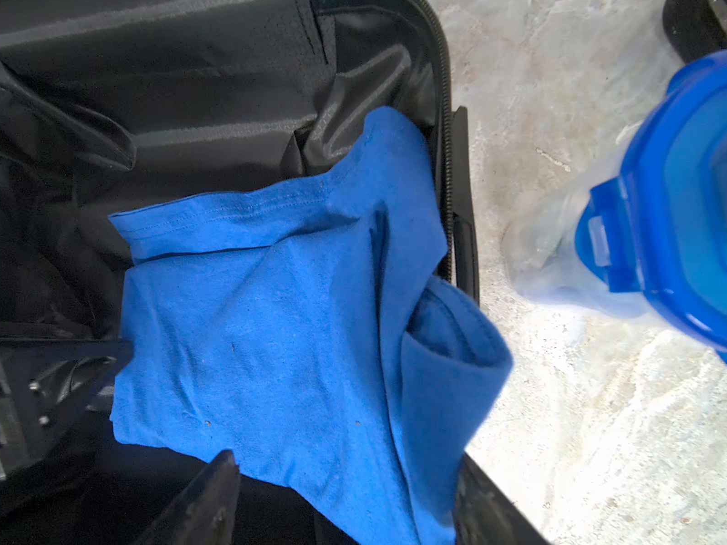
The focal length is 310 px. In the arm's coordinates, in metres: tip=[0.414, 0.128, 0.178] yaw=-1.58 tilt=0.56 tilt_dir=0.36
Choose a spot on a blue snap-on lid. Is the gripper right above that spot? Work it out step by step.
Blue snap-on lid: at (689, 216)
Going straight down, the gripper lands at: (376, 365)
Error right in the picture ≈ 0.105 m
Error up in the picture ≈ 0.071 m
Picture right, in the arm's axes = (cos(yaw), sin(yaw)) = (cos(-1.58), sin(-1.58)) = (-0.009, -1.000)
Picture up, in the arm's axes = (-sin(yaw), cos(yaw)) = (1.000, -0.009)
Move = error right × picture right + error up × picture up = 0.105 × (-0.009, -1.000) + 0.071 × (1.000, -0.009) = (0.070, -0.106) m
New position = tip + move = (0.414, 0.128) + (0.070, -0.106) = (0.484, 0.022) m
Length of the move = √(0.070² + (-0.106)²) = 0.127 m
Lined up (within 0.02 m)? 0.127 ≥ 0.02, so no
